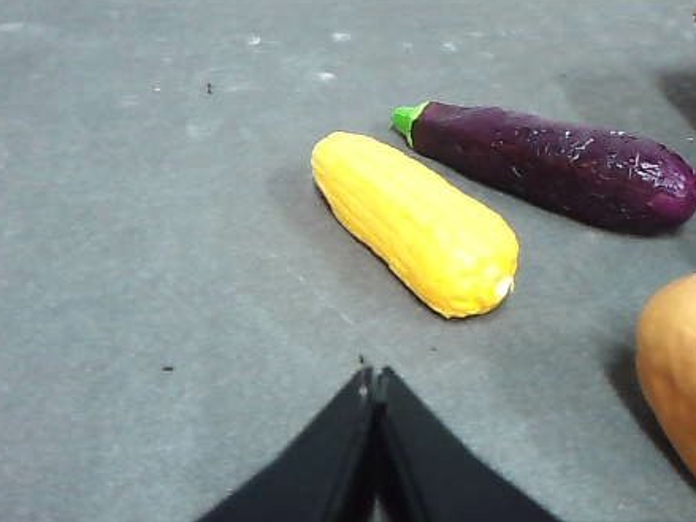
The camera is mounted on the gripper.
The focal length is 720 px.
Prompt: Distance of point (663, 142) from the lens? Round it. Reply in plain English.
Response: 41 cm, roughly.

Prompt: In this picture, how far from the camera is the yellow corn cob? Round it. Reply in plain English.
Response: The yellow corn cob sits about 28 cm away.

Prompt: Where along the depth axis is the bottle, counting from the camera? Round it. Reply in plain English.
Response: I can't tell, because I don't see any bottle.

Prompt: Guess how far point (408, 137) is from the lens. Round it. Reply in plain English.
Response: Depth: 40 cm.

